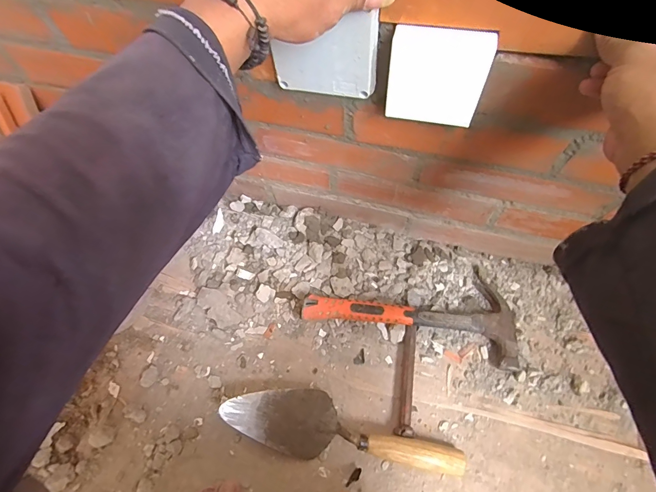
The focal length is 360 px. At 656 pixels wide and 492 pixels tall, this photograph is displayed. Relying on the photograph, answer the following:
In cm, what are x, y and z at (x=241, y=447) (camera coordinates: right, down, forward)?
(-11.9, 27.7, 50.1)

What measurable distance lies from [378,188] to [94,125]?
401mm

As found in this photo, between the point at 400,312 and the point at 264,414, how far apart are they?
232mm

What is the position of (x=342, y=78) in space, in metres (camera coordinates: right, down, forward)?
(0.015, -0.172, 0.374)

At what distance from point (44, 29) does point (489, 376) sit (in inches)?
28.43

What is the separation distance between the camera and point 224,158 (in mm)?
259

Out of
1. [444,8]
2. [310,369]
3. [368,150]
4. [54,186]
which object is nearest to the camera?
[54,186]

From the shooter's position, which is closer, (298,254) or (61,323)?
(61,323)

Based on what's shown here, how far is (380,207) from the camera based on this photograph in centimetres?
58.8

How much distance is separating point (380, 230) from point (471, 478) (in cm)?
37.7

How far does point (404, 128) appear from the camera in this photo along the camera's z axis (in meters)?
0.420

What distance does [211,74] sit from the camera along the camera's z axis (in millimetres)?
222

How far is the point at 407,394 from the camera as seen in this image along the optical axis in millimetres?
508

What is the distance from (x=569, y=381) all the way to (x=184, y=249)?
63.4cm

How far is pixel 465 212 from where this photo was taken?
0.543 meters

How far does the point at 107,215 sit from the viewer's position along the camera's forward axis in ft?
0.637

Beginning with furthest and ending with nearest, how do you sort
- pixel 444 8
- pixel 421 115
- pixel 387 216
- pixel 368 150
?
pixel 387 216, pixel 368 150, pixel 421 115, pixel 444 8

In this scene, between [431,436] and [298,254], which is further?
[298,254]

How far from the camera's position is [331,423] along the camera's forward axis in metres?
0.499

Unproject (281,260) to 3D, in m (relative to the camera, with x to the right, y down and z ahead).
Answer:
(-0.078, 0.025, 0.614)

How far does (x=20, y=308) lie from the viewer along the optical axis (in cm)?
16.7

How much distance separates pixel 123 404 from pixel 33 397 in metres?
0.442
